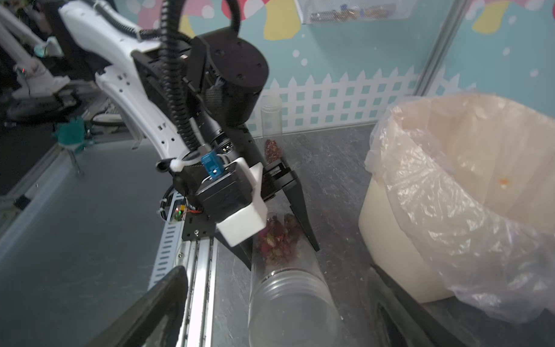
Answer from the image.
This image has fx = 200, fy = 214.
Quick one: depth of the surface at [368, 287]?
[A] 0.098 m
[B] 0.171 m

A

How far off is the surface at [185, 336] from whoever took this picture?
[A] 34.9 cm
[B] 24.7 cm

A

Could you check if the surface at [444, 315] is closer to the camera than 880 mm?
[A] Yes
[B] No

A

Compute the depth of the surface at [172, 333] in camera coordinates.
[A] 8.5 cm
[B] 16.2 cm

A

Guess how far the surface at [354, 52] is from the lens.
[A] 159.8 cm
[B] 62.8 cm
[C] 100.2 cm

B

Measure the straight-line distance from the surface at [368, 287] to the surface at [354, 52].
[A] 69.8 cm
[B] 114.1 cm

A

